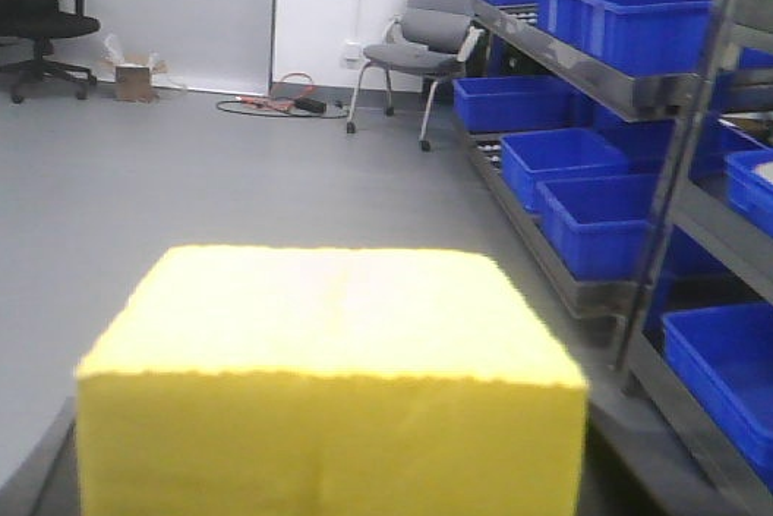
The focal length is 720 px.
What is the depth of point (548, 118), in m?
3.22
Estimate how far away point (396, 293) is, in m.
0.09
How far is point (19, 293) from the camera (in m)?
2.05
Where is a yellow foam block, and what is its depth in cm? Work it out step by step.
Location: (331, 361)
Edges: (78, 433), (584, 433)
Apparent span = 584 − 78 = 506 px
Real span ≈ 5.2 cm
Depth = focal length × real span / apparent span = 720 × 5.2 / 506 = 7.4 cm
